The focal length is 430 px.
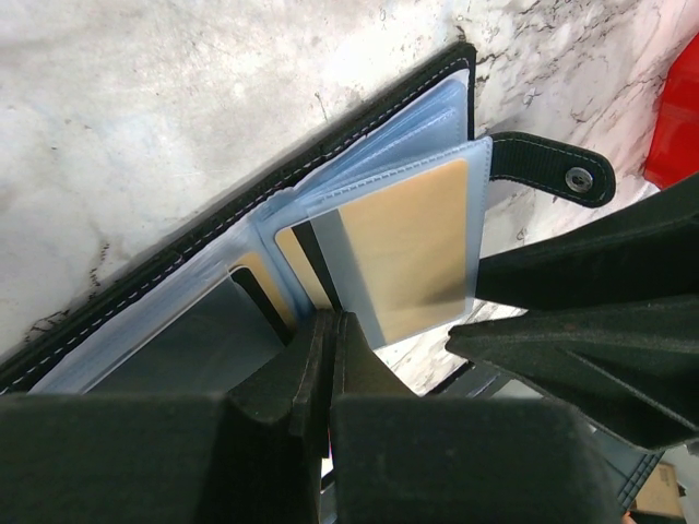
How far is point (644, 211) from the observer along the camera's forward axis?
0.140 m

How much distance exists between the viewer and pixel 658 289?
0.502ft

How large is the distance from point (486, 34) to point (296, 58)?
0.070 m

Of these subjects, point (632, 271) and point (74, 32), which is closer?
point (74, 32)

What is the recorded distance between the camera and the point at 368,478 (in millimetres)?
30

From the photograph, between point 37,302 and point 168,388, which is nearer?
point 37,302

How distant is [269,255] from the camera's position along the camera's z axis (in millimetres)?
112

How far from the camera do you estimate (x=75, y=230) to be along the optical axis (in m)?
0.082

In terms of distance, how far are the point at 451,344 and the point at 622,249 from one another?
65 millimetres

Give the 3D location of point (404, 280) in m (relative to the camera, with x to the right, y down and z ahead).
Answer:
(0.017, 0.004, 0.145)

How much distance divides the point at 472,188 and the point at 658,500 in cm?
320.7

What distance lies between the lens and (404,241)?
0.426ft

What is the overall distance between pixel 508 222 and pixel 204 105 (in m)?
0.182

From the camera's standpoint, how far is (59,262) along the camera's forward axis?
84 millimetres

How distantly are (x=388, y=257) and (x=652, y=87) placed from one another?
242 mm

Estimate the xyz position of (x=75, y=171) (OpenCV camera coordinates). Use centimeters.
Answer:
(-5.0, -1.7, 7.6)

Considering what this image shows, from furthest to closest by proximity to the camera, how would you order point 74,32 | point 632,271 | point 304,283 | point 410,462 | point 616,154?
point 616,154 > point 632,271 > point 304,283 > point 74,32 > point 410,462

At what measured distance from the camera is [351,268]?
12.9cm

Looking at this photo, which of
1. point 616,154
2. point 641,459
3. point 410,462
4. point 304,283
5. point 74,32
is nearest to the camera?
point 410,462

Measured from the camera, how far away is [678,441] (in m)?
0.137

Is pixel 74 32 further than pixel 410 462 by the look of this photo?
Yes

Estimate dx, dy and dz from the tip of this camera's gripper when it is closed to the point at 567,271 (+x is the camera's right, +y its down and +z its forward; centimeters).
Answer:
(8.4, -1.7, 0.5)

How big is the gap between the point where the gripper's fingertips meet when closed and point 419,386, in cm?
16.3

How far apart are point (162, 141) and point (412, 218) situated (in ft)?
0.224

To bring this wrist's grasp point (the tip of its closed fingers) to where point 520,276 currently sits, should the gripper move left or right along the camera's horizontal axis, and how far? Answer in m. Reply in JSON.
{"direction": "right", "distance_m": 0.069}

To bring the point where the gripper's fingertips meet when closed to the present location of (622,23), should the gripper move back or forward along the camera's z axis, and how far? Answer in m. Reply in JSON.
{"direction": "forward", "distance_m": 0.037}

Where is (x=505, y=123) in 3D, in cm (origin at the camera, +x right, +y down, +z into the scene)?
(6.0, -5.6, 16.7)
